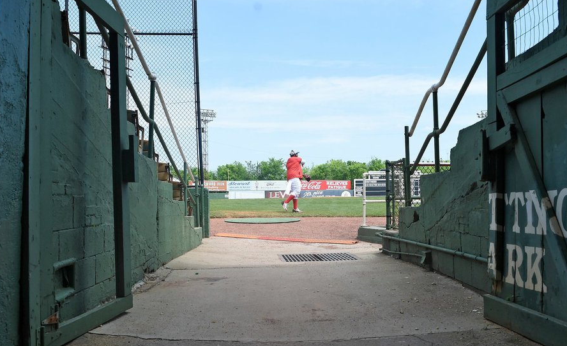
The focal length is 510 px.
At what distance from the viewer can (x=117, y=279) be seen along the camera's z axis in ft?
14.4

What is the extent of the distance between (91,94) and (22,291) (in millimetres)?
1862

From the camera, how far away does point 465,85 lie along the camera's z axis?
530 cm

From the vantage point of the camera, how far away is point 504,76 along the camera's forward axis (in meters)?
3.99

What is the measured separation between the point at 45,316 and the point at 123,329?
810mm

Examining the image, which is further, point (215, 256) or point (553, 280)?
point (215, 256)

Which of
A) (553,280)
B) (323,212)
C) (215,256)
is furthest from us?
(323,212)

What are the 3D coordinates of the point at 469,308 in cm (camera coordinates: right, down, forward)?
(166, 120, 448)

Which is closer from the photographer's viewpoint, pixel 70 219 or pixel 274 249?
pixel 70 219

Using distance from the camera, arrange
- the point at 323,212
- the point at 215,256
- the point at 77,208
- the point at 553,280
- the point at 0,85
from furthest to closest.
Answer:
1. the point at 323,212
2. the point at 215,256
3. the point at 77,208
4. the point at 553,280
5. the point at 0,85

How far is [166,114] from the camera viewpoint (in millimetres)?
7481

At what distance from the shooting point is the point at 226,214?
19.5 m

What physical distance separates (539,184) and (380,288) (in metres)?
2.51

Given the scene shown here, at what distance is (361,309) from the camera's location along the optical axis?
4.58 meters

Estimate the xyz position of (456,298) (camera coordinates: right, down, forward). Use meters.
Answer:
(1.68, 1.21, 4.87)

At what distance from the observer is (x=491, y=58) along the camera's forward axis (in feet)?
13.8

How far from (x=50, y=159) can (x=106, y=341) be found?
1304 mm

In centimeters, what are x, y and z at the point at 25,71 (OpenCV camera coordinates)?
(-148, -58, 300)

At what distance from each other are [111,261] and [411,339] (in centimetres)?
268

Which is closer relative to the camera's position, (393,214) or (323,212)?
(393,214)

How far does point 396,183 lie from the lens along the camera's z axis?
853 centimetres

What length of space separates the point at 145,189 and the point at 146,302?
1596 mm

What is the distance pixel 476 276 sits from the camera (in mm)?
5076
